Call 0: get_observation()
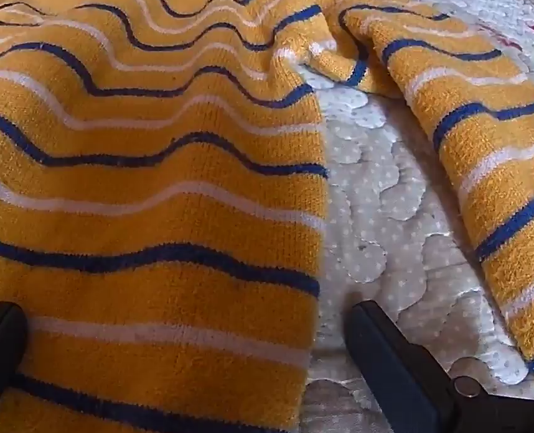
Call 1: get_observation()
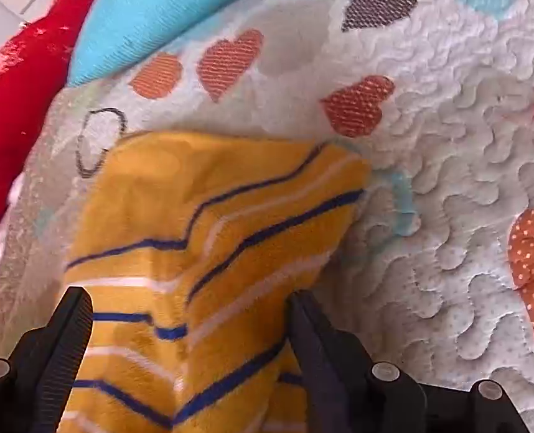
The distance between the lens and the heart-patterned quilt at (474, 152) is 19.1 cm.
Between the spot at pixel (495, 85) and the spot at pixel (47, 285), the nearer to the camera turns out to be the spot at pixel (495, 85).
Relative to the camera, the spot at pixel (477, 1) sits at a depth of 22.8 cm.
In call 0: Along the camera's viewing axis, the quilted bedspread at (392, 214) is 13.0 cm out.
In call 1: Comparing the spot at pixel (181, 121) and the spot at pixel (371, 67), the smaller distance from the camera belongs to the spot at pixel (371, 67).
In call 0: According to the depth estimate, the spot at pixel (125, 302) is 9.0 cm from the camera.
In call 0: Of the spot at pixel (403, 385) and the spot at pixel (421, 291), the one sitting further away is the spot at pixel (421, 291).
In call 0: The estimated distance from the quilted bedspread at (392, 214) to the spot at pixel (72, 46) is 14.7 cm.
